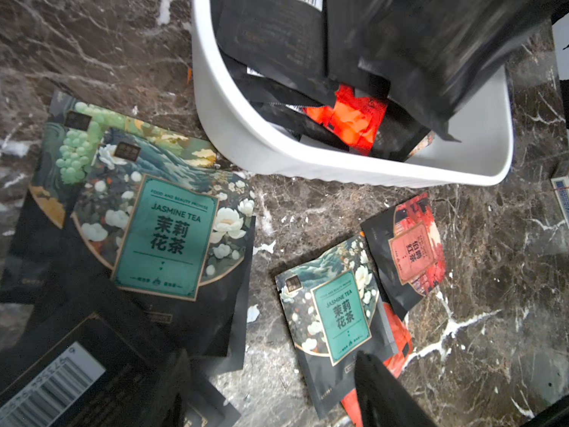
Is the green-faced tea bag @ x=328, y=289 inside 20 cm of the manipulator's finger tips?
Yep

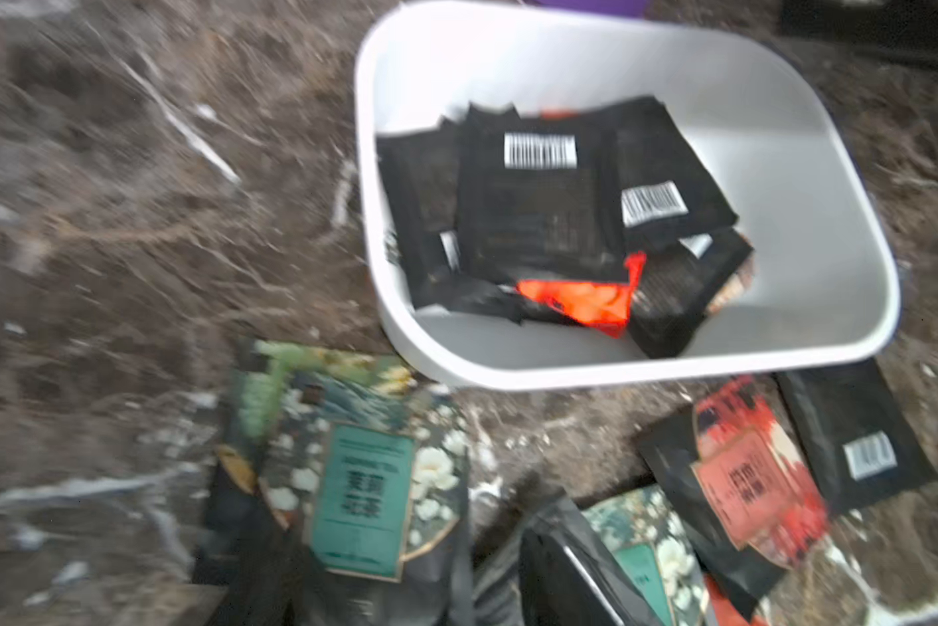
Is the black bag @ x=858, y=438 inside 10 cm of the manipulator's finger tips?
Nope

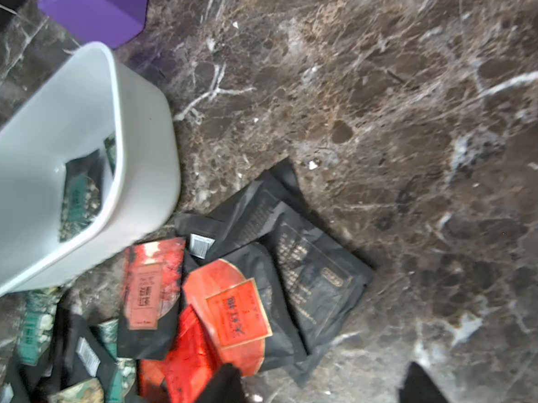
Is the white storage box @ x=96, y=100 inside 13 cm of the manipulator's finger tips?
Nope

